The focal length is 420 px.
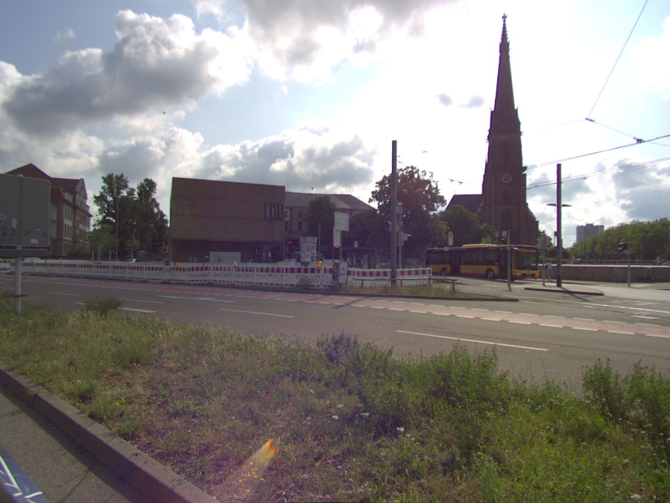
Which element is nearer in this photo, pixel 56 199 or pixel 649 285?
pixel 56 199

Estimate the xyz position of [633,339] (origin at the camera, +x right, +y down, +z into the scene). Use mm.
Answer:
(5925, 1691, 8372)

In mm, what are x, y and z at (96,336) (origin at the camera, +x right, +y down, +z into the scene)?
(-4343, 1501, 7578)

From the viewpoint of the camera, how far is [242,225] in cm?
3390

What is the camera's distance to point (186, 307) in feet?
43.8

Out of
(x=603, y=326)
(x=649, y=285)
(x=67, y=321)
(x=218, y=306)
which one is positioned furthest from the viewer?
(x=649, y=285)

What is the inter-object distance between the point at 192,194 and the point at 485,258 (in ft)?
81.0

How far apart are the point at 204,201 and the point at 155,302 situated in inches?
750

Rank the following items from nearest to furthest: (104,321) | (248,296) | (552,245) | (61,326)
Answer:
1. (61,326)
2. (104,321)
3. (248,296)
4. (552,245)

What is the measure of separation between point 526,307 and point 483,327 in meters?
5.37

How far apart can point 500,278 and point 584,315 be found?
21837mm

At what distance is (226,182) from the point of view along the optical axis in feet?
110

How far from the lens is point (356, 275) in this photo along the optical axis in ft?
61.5

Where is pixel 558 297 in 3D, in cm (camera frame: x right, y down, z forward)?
(1009, 203, 1899)

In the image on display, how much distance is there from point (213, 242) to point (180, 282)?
8.59 metres

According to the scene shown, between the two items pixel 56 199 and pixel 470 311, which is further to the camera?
pixel 470 311

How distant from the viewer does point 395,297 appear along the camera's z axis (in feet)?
52.9

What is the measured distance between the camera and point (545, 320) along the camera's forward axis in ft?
35.5

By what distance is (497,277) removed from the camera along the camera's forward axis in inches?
1308

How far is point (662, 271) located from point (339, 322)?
37.5 metres

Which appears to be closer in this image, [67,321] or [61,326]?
[61,326]

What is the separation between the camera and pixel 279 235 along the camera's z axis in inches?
1380

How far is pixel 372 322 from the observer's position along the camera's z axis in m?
10.3
